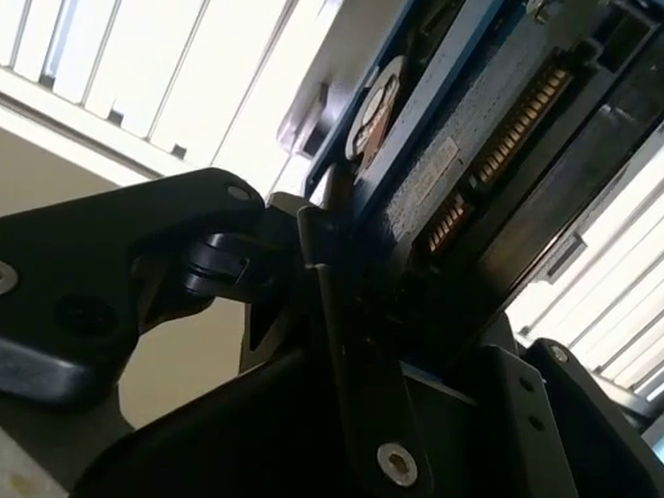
How far into the scene is point 429,81, counting from the camera? Roughly is fine. Answer in a sentence.
=> From the viewpoint of this photo, point 429,81 is 120 mm away.
How far into the scene is the disk at pixel 505,152, counting from the camera? Roughly is fine. Answer in a sentence.
=> From the viewpoint of this photo, the disk at pixel 505,152 is 92 mm away.
How far into the scene is point 255,270, counting from the camera? Roughly is fine. Answer in a sentence.
=> From the viewpoint of this photo, point 255,270 is 103 mm away.
How far into the scene is point 265,140, counting from the camera? Roughly is fine. Answer in a sentence.
=> From the viewpoint of this photo, point 265,140 is 313 mm away.
